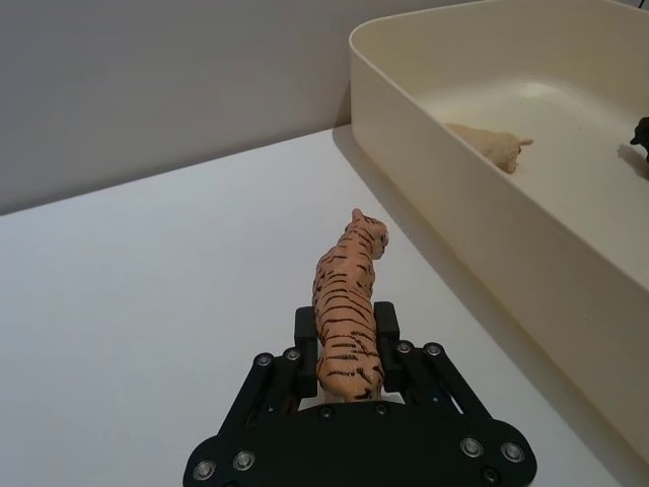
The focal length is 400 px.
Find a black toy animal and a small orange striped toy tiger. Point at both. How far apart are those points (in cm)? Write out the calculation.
Black toy animal: pixel (641, 137), depth ≈ 30.6 cm
Small orange striped toy tiger: pixel (350, 370), depth ≈ 14.3 cm
Difference in the image plane ≈ 26.9 cm
Depth difference = 30.6 − 14.3 = 16.3 cm
Total distance = √(difference in the image plane² + depth difference²) = √(26.9² + 16.3²) = 31.5 cm
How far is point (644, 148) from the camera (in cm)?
31.0
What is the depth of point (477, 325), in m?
0.21
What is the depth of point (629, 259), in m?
0.25
